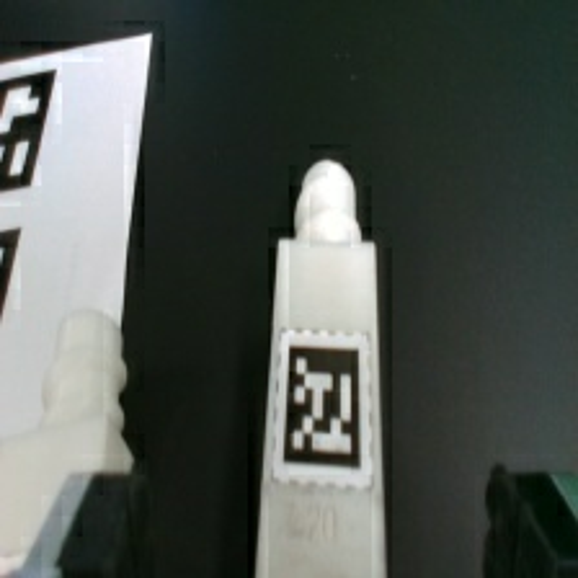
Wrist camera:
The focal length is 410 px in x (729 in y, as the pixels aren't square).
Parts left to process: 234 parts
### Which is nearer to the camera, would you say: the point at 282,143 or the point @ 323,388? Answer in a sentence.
Checking the point at 282,143 against the point @ 323,388, the one with less depth is the point @ 323,388.

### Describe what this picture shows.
A long white piece with a rounded, ridged tip and a black-and-white square marker lies on a dark surface, with a similar pale piece and a sheet of printed markers at the left and dark gripper parts at the lower edges.

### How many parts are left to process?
There are 234 parts left to process.

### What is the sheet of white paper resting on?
The white paper is resting on a dark, nearly black surface.

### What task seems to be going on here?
A gripper seems to be handling or lining up white parts that carry printed markers, though the exact goal isn't clear.

